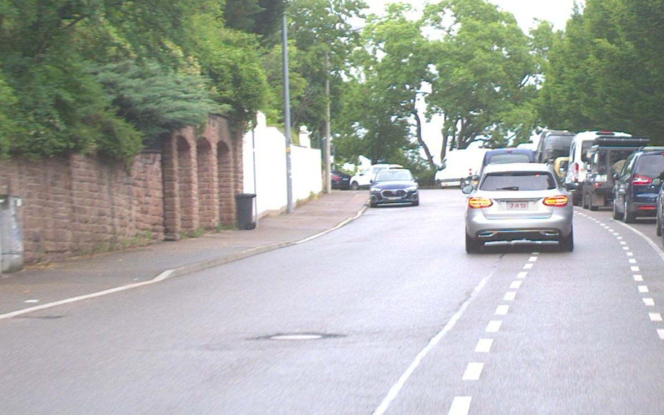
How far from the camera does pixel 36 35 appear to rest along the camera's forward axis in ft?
103

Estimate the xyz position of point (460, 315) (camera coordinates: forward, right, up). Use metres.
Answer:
(18.90, 1.26, -1.05)

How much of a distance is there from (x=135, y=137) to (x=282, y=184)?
23.1m

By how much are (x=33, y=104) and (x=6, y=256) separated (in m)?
3.60

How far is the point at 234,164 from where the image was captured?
47785 mm

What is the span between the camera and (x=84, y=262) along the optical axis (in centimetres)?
3048

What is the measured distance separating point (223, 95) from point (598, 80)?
2849 centimetres

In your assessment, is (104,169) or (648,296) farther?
(104,169)

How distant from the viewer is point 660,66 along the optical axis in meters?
57.7

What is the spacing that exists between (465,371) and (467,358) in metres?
0.84

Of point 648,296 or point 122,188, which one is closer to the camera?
point 648,296

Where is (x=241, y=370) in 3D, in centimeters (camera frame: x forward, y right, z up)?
(1421, -66, -118)

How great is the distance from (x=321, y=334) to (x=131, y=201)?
19169 mm

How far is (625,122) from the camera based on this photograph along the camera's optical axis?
219 feet

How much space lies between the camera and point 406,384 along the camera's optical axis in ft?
42.7

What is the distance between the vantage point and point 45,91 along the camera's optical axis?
3004cm

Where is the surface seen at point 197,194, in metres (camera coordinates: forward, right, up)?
(44.22, -3.06, 0.28)

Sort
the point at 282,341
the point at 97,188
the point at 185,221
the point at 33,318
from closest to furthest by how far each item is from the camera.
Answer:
the point at 282,341 < the point at 33,318 < the point at 97,188 < the point at 185,221

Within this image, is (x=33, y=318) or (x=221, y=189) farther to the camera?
(x=221, y=189)

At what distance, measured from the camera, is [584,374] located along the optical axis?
1360 cm

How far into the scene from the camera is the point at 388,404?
11.9 meters

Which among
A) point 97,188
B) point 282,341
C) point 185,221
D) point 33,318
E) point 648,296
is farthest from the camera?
point 185,221

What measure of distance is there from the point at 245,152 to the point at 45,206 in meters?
20.3
